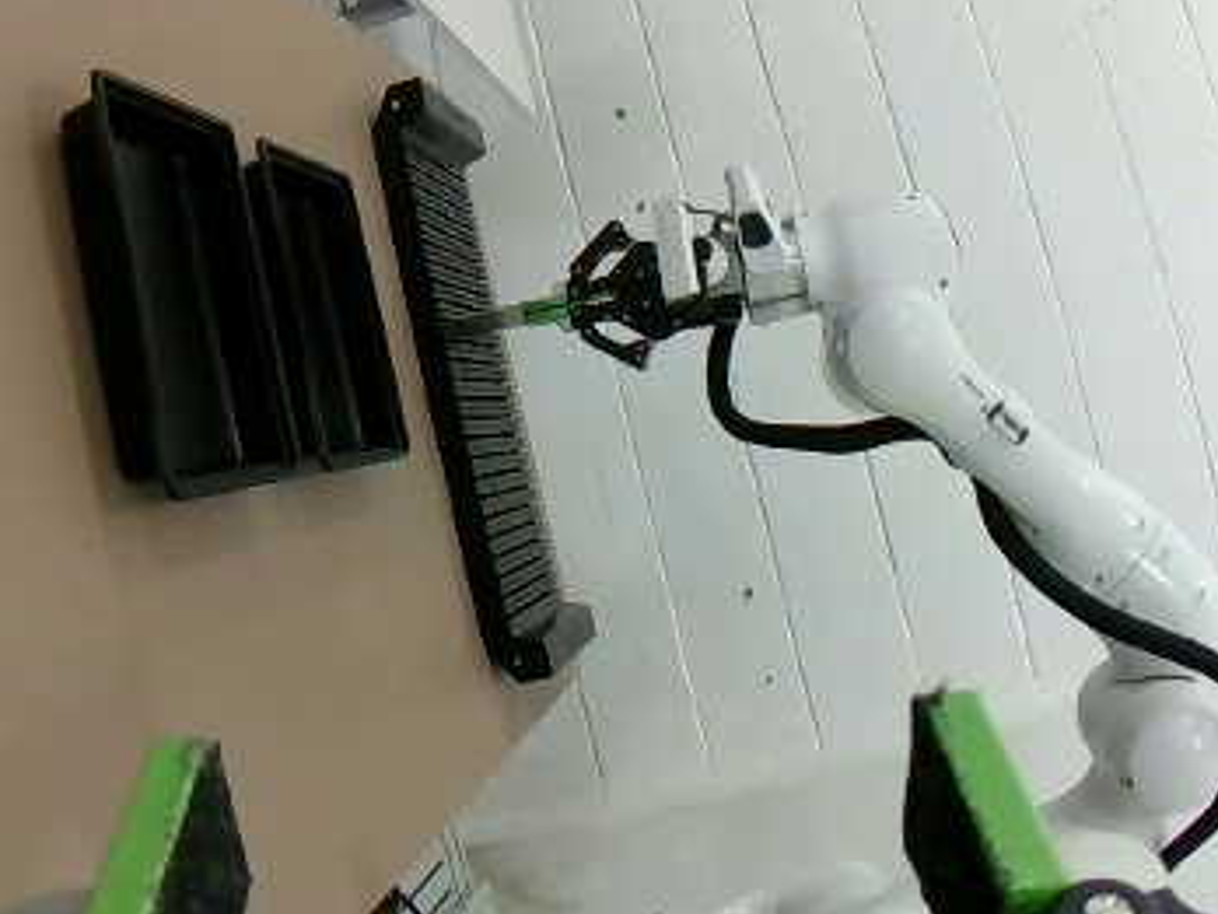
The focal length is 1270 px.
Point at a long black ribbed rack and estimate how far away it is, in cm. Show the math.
Location: (421, 134)
Edge pixels: (411, 81), (548, 675)
Span in the image = sqrt((548 - 411)**2 + (675 - 81)**2) = 610 px
Actual span ~ 47.1 cm
Distance from the camera = focal length * actual span / span in the image = 1270 * 47.1 / 610 = 98.1 cm
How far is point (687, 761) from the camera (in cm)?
208.0
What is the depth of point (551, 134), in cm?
219.4
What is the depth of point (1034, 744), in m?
1.950
